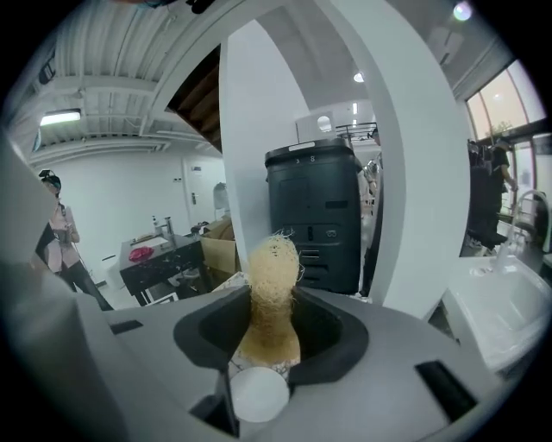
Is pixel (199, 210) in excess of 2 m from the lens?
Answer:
Yes
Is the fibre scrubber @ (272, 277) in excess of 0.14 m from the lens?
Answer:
No
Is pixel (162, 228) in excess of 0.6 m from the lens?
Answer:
Yes
